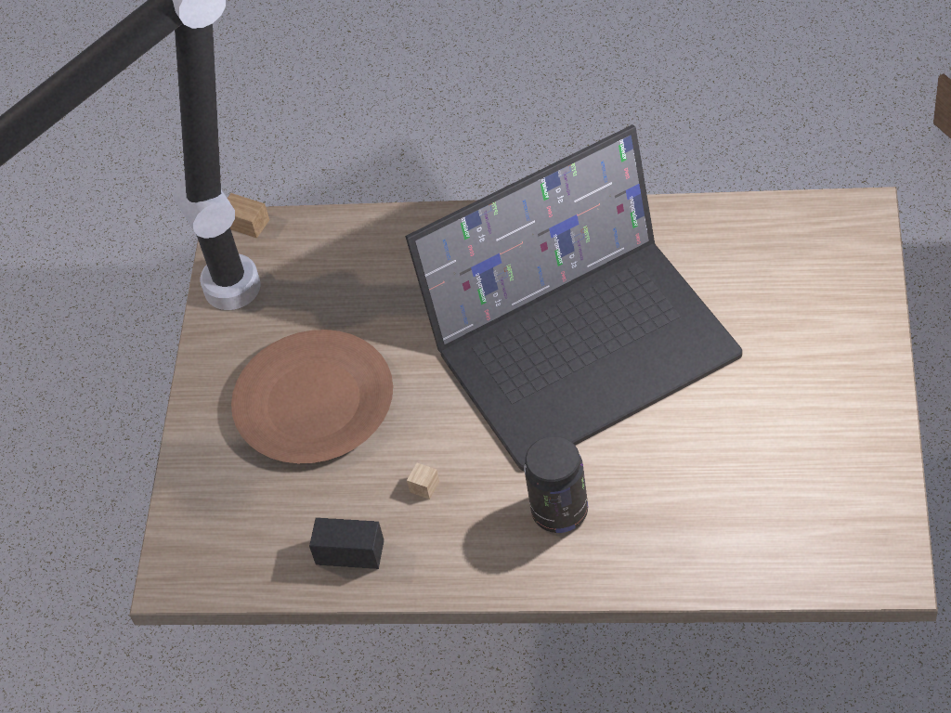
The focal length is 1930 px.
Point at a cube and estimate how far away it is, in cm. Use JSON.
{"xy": [423, 481], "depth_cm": 248.3}
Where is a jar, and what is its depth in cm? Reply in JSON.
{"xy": [555, 485], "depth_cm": 235.8}
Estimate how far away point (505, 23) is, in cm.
398.1
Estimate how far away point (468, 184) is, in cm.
372.9
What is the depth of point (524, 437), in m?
2.526
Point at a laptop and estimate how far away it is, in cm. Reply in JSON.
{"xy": [565, 301], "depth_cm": 265.2}
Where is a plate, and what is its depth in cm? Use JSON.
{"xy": [312, 396], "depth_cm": 261.4}
